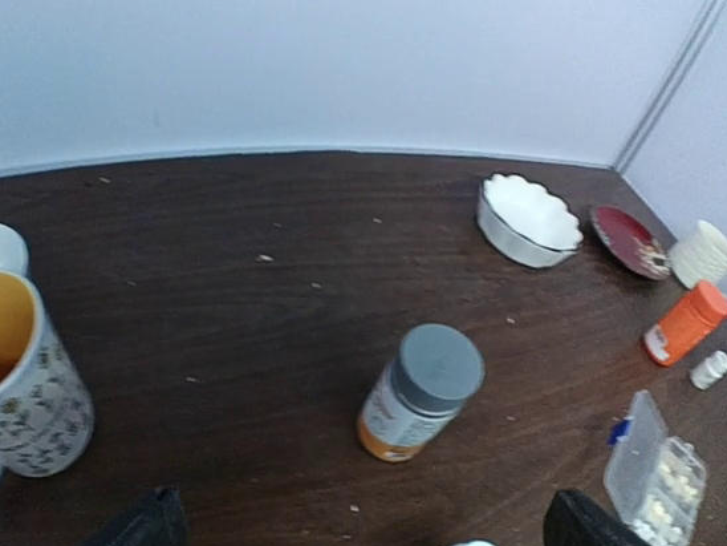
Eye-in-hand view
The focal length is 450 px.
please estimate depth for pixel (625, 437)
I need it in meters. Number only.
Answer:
0.331
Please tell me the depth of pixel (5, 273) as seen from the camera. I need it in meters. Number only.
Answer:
0.195
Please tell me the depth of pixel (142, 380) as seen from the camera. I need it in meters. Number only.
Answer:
0.302
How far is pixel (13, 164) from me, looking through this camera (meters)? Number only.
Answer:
0.418
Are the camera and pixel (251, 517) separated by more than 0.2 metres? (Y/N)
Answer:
Y
